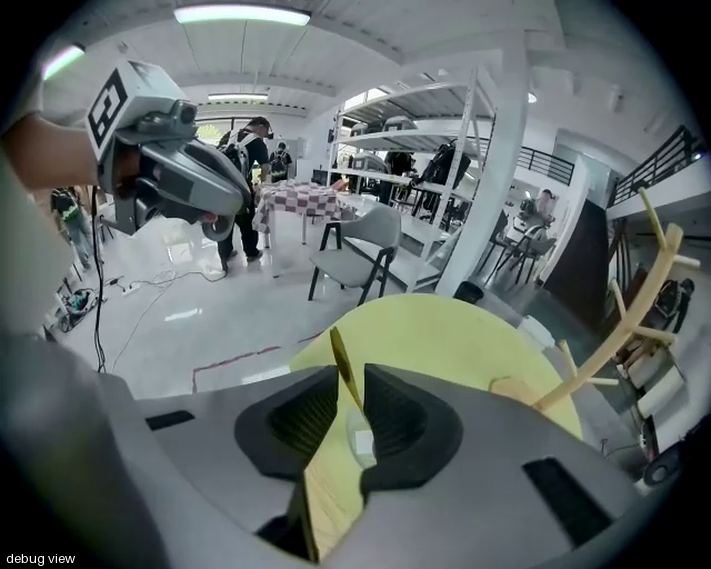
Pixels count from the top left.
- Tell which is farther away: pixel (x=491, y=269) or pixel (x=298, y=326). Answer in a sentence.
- Pixel (x=491, y=269) is farther.
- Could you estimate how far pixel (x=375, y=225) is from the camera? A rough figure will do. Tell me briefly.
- 1.15 m or so.
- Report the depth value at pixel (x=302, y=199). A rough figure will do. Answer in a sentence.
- I'd say 1.14 m.
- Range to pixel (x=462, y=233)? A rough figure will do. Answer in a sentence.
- I'd estimate 1.40 m.
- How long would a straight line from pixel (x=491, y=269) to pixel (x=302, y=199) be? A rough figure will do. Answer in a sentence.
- They're about 2.42 m apart.
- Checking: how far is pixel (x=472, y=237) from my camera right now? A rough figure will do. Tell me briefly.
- Around 1.34 m.
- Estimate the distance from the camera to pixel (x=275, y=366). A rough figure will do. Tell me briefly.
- 0.91 m from the camera.
